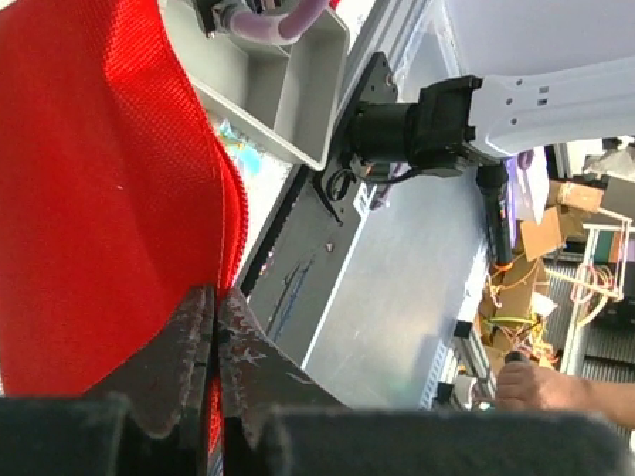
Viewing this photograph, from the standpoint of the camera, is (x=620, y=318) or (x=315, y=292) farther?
(x=620, y=318)

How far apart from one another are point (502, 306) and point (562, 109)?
10.326 ft

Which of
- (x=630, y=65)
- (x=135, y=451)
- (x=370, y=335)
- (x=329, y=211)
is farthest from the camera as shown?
(x=370, y=335)

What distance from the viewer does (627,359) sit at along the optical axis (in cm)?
392.6

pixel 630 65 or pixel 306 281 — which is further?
pixel 306 281

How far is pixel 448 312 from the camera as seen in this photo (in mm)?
997

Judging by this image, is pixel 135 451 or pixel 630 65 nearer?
pixel 135 451

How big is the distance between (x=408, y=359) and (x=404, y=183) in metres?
0.244

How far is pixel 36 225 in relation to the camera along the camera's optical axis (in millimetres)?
162

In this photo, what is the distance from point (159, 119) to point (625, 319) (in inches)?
172.43

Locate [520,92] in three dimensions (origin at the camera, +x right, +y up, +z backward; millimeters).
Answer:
(168, 122, -539)

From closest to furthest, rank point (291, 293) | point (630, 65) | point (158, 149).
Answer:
point (158, 149), point (630, 65), point (291, 293)

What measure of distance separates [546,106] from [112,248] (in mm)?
454

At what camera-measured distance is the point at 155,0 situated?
0.141 metres

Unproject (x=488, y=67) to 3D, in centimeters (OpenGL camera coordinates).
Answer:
(25.3, 25.8, -96.1)

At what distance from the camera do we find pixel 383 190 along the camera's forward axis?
2.463 feet

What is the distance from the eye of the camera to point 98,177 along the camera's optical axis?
0.486 feet

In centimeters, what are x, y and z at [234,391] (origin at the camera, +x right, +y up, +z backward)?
(-1.2, -2.1, -8.3)

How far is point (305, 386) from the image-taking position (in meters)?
0.087

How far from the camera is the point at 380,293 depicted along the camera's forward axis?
30.41 inches

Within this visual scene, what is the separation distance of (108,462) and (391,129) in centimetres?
62.0

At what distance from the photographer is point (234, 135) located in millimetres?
498

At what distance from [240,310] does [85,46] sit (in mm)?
78
